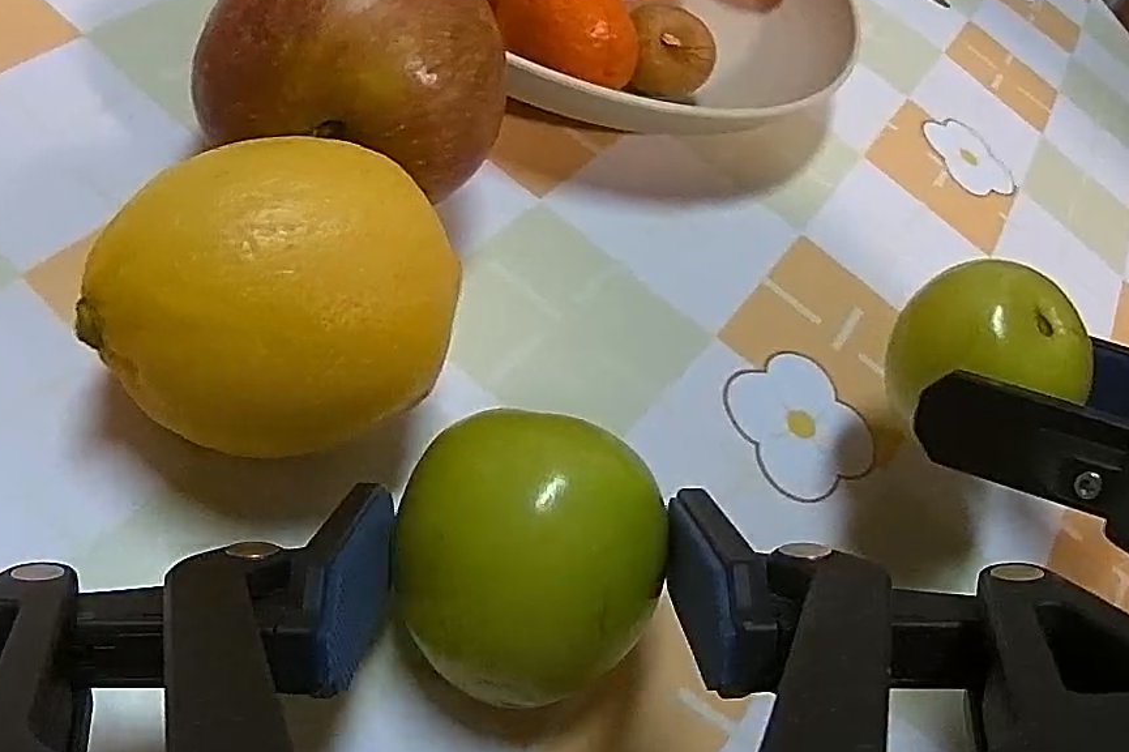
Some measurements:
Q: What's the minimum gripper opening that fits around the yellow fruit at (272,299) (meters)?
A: ~0.058 m
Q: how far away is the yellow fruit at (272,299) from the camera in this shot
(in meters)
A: ~0.142 m
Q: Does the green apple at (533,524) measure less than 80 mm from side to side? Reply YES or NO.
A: YES
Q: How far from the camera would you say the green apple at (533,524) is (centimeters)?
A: ~13.2 cm
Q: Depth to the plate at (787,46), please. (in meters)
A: ~0.312 m
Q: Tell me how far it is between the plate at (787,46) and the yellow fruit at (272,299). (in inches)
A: ~8.9 in
